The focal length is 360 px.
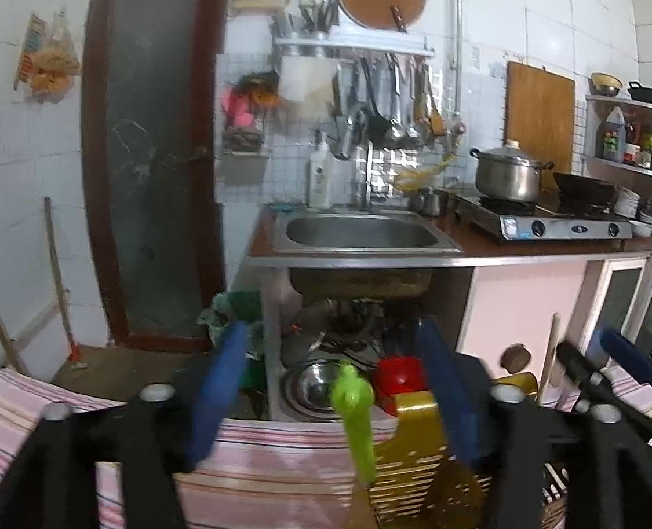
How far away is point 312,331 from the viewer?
1369mm

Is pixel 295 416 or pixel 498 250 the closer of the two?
pixel 498 250

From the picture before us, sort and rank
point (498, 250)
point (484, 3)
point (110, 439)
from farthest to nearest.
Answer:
1. point (484, 3)
2. point (498, 250)
3. point (110, 439)

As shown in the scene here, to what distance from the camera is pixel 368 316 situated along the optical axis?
1400 millimetres

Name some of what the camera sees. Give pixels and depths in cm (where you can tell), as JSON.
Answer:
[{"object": "gold utensil holder", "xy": [412, 491], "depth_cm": 22.9}, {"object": "striped cloth", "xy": [244, 503], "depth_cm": 26.6}, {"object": "green frog fork", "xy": [357, 422]}, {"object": "wooden handle", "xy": [552, 353], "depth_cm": 19.6}]

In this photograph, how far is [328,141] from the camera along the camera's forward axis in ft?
4.159

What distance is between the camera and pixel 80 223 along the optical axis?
134.7 centimetres

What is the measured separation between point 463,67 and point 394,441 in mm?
1485

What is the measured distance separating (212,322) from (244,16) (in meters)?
1.155

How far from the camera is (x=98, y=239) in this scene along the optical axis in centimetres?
139.0

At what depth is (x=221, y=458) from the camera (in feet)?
1.029

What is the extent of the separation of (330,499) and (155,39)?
5.094 feet

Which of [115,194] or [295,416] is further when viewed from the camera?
[115,194]

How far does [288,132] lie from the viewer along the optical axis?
1287 mm

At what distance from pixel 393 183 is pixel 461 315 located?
1.951 ft

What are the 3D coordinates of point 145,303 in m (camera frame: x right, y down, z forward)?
(-0.853, 0.198, 1.544)

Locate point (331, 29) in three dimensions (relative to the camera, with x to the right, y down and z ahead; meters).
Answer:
(0.017, -0.865, 1.116)

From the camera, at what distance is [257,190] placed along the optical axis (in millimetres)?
1363
